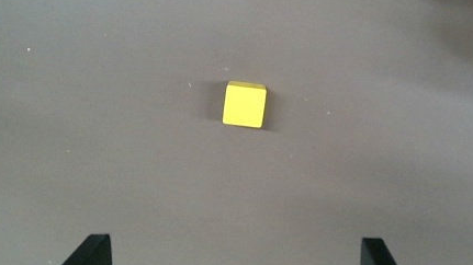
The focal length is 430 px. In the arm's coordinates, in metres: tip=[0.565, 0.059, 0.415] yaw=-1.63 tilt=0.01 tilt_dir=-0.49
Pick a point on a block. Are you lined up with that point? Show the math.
Block: pixel (245, 105)
Spot straight below the gripper: (256, 108)
Error right in the image ≈ -0.013 m
Error up in the image ≈ 0.004 m
Image right, in the arm's axes = (cos(yaw), sin(yaw)) = (cos(-1.63), sin(-1.63)) = (-0.059, -0.998)
Image up, in the arm's axes = (-sin(yaw), cos(yaw)) = (0.998, -0.059)
Move = error right · image right + error up · image up = -0.013 · (-0.059, -0.998) + 0.004 · (0.998, -0.059) = (0.005, 0.013) m
Goal = tip + move = (0.565, 0.059) + (0.005, 0.013) = (0.570, 0.072) m
Distance to move = √(0.005² + 0.013²) = 0.014 m
Lined up (within 0.02 m)? 0.014 < 0.02, so yes
